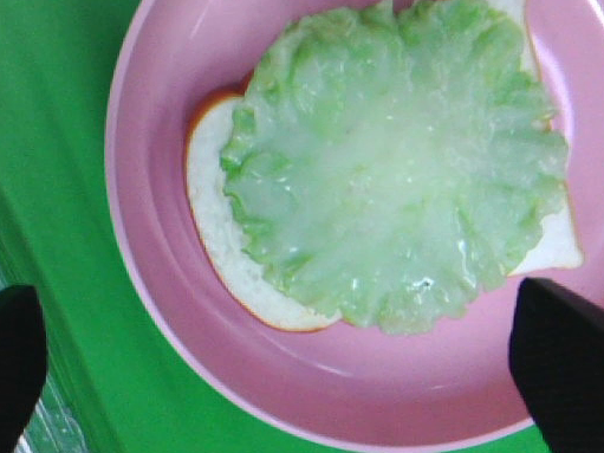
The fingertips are 0.112 m off the table.
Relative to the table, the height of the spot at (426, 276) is 0.028 m.
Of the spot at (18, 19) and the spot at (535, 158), the spot at (18, 19) is lower.
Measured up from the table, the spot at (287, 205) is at 0.029 m.
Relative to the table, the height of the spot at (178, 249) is 0.018 m.
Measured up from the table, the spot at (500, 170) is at 0.026 m.
